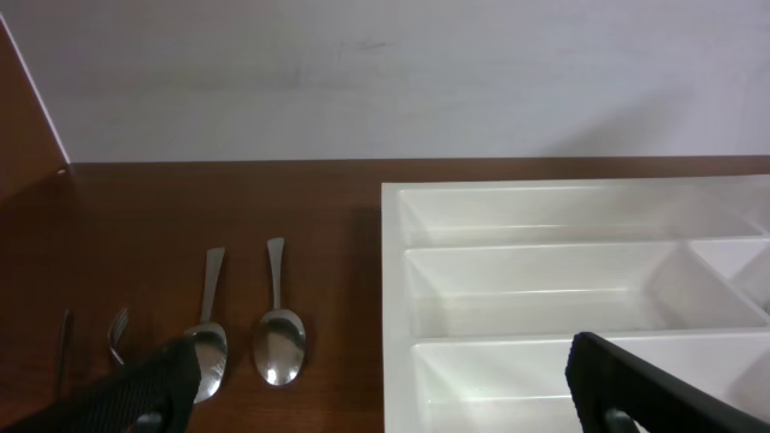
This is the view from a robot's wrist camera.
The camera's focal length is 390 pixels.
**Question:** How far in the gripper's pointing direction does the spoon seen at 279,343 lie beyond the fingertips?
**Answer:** 15.3 cm.

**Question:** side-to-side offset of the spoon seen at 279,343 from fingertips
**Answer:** Left 8.1 cm.

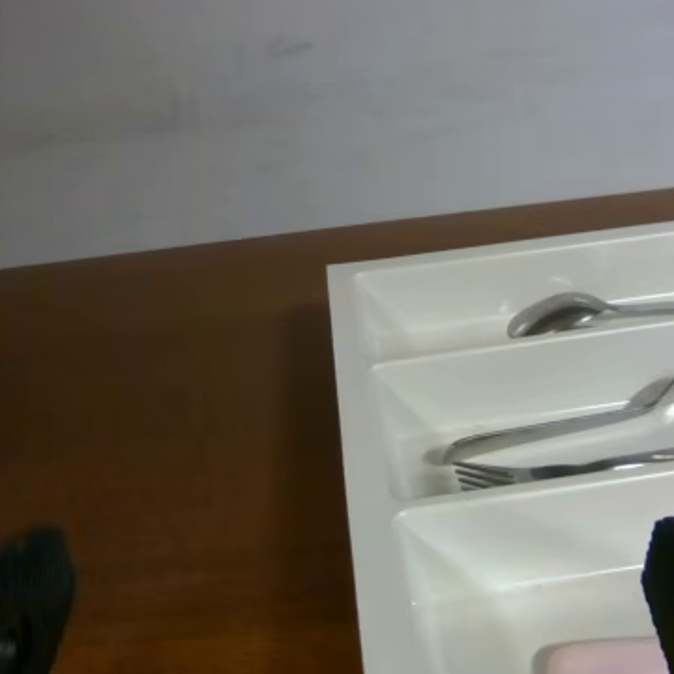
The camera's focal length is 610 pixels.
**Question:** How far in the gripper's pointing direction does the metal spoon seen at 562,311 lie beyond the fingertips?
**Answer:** 32.0 cm.

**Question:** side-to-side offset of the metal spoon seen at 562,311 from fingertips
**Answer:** Right 13.8 cm.

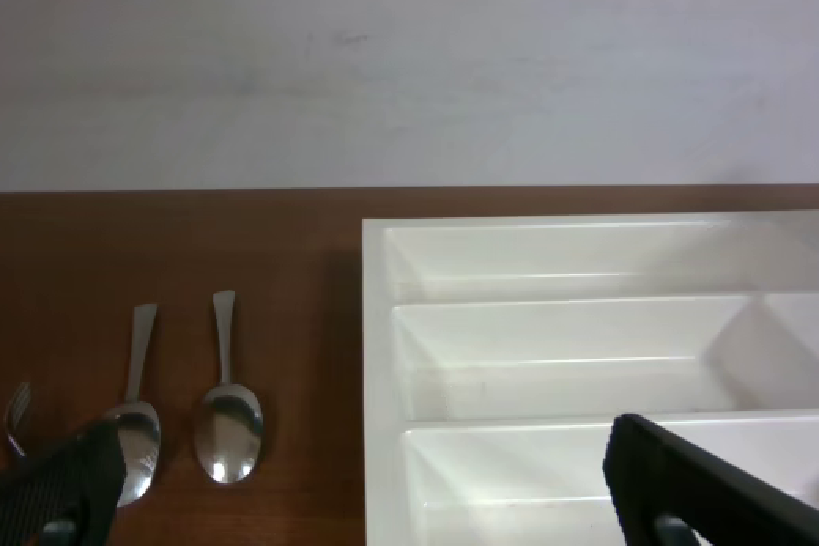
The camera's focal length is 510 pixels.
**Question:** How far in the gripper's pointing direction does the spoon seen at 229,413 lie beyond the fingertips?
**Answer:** 16.2 cm.

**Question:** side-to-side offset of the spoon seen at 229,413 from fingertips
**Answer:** Left 8.3 cm.

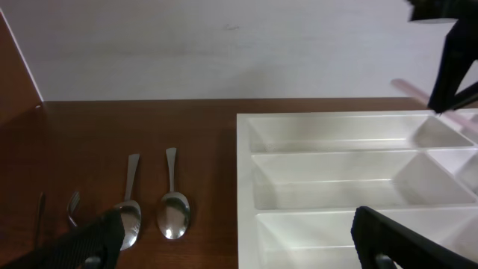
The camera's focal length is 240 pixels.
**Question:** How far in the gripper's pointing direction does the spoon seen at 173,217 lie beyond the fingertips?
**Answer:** 14.7 cm.

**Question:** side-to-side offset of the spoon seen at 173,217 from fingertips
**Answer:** Left 8.0 cm.

